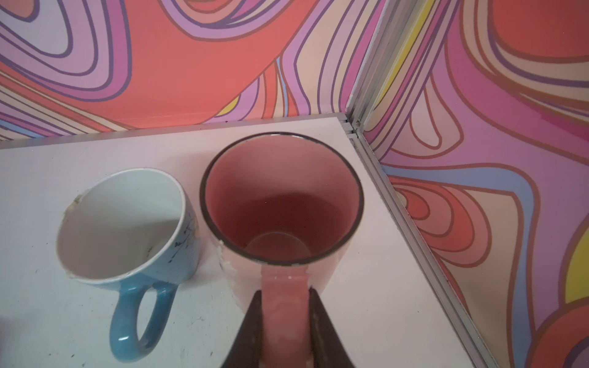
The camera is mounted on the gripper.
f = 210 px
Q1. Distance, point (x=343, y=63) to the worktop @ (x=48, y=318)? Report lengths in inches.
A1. Just about 18.9 inches.

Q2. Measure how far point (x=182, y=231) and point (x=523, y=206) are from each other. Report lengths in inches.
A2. Around 12.3 inches, point to point.

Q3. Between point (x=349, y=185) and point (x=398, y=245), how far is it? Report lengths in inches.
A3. approx 7.7 inches

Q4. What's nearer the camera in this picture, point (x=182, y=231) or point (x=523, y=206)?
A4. Point (x=182, y=231) is nearer.

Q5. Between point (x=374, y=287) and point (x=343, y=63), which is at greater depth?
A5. Point (x=343, y=63), I'd say.

